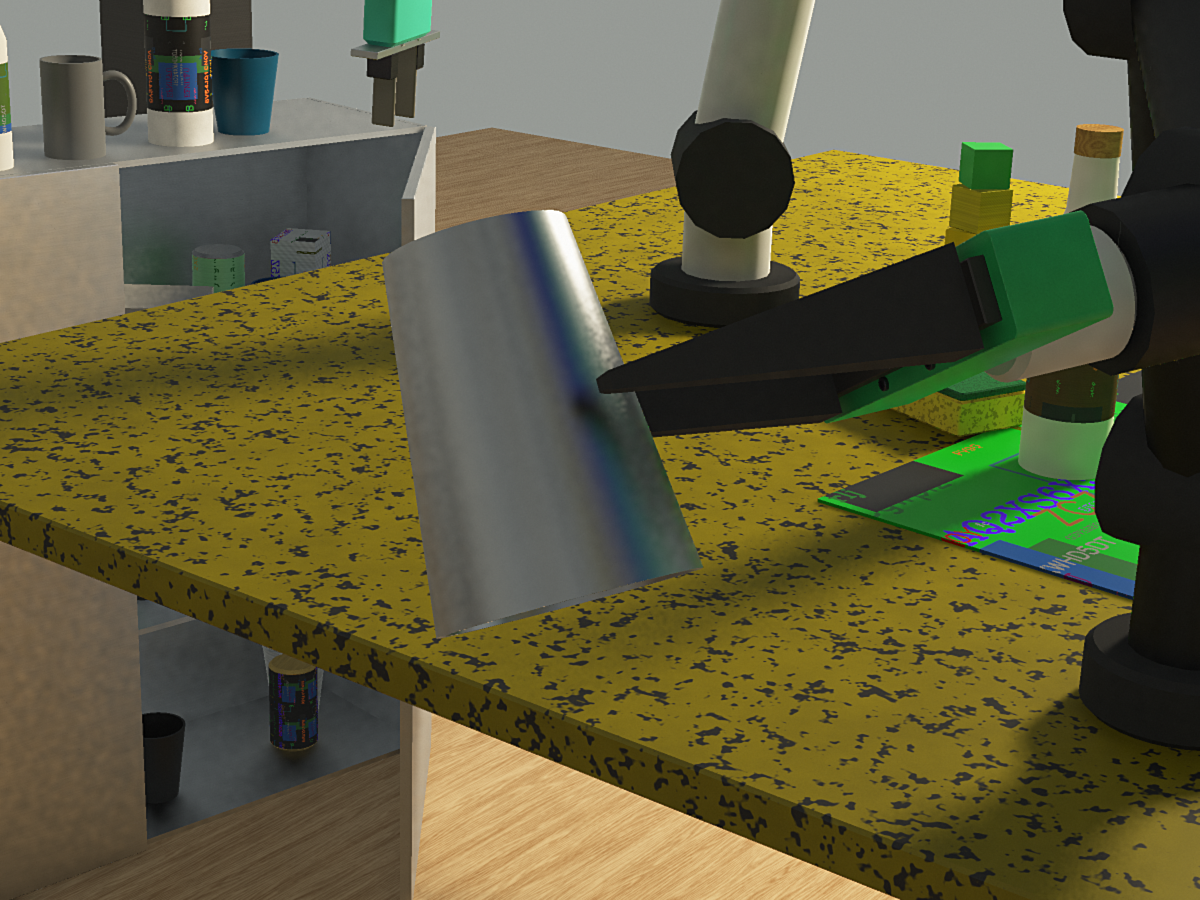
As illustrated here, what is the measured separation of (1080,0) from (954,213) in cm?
93.5

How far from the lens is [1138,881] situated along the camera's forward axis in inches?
34.99

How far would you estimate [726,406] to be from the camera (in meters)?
0.69

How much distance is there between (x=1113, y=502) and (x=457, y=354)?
50.8 cm

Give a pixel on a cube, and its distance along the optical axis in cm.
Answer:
[980,208], 177.5 cm

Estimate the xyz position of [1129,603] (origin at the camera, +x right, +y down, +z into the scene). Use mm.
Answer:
(304, 88, 1185)

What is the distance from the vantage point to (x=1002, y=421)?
1.48m

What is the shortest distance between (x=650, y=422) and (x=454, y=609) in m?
0.12

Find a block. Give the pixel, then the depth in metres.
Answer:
[985, 165], 1.776 metres

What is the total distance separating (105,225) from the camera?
7.590 ft

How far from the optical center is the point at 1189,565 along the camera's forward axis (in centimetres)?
100.0

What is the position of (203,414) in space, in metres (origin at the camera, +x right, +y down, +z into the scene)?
(-0.280, -0.025, 1.460)

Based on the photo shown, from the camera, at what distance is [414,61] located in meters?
1.73

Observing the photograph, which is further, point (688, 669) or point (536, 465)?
point (688, 669)

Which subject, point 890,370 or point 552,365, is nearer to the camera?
point 552,365

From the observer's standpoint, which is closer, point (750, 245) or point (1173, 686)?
point (1173, 686)

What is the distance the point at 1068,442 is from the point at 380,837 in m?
1.48

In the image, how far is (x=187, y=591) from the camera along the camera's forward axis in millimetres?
1185

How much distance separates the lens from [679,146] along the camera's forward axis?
68.09 inches
